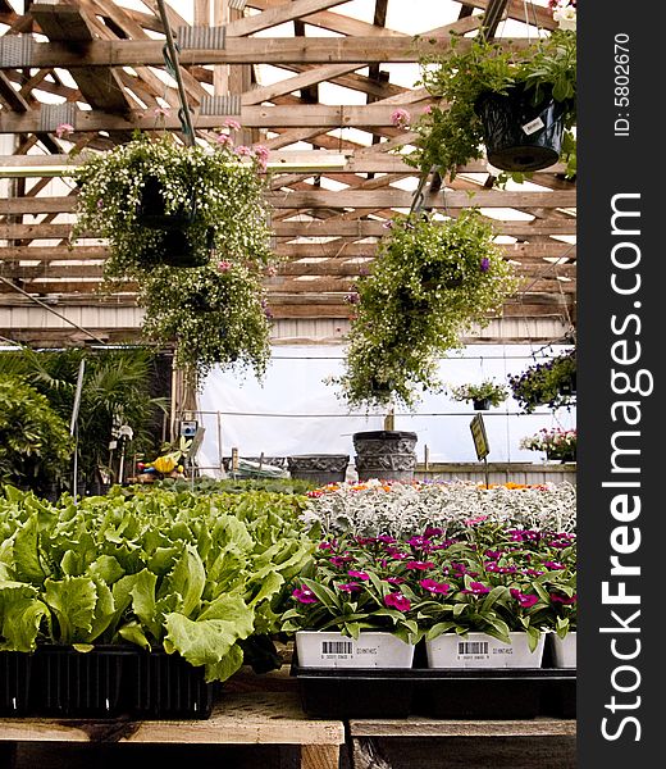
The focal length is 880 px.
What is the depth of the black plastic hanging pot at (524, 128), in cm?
257.8
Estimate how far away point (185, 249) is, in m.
4.37
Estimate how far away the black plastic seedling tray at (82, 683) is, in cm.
137.8
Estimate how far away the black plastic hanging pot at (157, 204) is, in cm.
398.8
